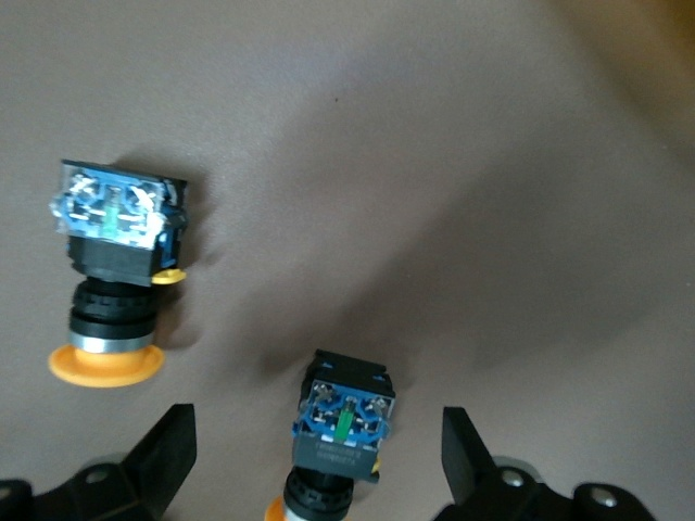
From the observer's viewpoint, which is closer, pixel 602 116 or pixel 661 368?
pixel 602 116

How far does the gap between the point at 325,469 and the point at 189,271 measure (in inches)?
3.81

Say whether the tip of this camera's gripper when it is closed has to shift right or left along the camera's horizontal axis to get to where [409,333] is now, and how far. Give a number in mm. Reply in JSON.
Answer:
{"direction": "right", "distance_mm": 37}

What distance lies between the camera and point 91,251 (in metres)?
0.143

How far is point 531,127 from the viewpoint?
167mm

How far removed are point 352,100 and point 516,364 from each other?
5.28 inches

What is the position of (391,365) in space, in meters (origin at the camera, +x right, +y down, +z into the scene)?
(0.018, 0.046, 0.187)

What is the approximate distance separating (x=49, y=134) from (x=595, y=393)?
0.258 meters

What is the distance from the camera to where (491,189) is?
0.564 ft

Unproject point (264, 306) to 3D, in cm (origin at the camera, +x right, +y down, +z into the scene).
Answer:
(-3.7, 1.9, 18.0)

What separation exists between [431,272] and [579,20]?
0.367 feet

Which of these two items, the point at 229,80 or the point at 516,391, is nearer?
the point at 229,80

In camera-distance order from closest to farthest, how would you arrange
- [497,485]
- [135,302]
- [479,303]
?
1. [497,485]
2. [135,302]
3. [479,303]

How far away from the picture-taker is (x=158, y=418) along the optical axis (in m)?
0.189

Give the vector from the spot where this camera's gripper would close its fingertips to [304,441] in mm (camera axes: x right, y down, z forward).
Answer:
(-7, 9, -3)

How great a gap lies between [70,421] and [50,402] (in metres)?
0.012

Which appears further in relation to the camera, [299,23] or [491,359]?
[491,359]

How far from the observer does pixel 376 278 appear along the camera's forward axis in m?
0.178

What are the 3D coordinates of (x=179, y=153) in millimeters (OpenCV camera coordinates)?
(-67, -43, 165)

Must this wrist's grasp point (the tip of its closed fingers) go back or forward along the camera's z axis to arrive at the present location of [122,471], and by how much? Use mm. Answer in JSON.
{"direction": "back", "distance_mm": 55}

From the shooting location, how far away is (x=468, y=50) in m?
0.160

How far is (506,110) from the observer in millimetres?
165

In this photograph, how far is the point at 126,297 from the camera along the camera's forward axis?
150 mm

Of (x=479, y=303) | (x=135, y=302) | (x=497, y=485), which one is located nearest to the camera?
(x=497, y=485)

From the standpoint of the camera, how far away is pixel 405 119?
0.542 feet

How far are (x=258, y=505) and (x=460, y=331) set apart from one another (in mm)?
128

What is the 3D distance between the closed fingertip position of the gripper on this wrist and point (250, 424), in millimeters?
47
